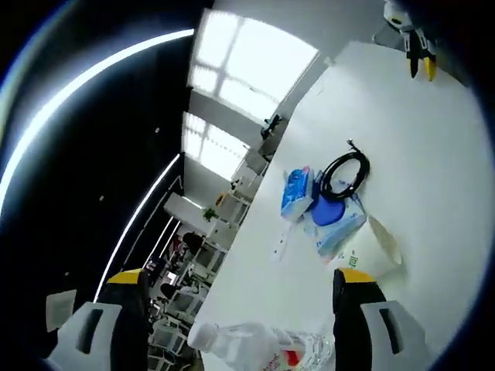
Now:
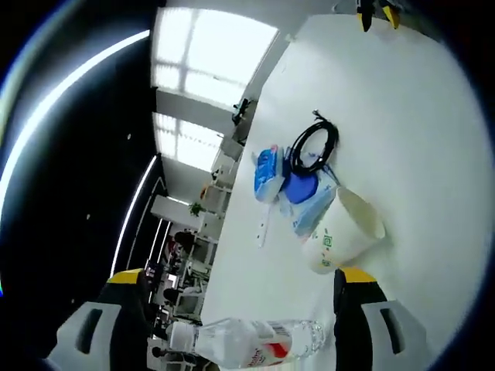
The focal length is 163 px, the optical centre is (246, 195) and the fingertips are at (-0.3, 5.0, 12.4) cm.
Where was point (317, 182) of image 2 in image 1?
[344, 209]
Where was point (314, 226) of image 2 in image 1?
[337, 248]
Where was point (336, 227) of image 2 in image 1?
[363, 250]
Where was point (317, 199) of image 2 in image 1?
[343, 225]
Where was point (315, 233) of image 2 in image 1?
[342, 254]
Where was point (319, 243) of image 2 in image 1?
[345, 262]
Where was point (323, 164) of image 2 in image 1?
[352, 192]
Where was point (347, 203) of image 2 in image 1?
[375, 229]
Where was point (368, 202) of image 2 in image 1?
[389, 231]
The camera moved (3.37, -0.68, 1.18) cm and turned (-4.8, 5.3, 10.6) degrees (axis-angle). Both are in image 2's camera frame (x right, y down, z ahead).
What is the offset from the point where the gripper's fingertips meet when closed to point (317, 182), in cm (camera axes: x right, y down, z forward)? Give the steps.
Same point in image 1: (344, 209)
Lens distortion: too large to triangulate
Depth ≈ 27.4 cm
Right of the camera ≈ 12.9 cm
Down from the camera ≈ -2.3 cm
Offset = (right, down, depth) - fingertips = (12.9, -2.3, 27.4) - (-0.3, 5.0, 12.4) = (13.2, -7.3, 15.0) cm
Would the fingertips close on that exact spot? no
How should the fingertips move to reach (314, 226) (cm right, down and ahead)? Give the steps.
Same point in image 1: (337, 248)
Lens distortion: too large to triangulate
Depth ≈ 24.6 cm
Right of the camera ≈ 11.1 cm
Down from the camera ≈ 5.0 cm
Offset = (right, down, depth) - fingertips = (11.1, 5.0, 24.6) - (-0.3, 5.0, 12.4) = (11.4, 0.0, 12.2) cm
Would the fingertips close on that exact spot? no
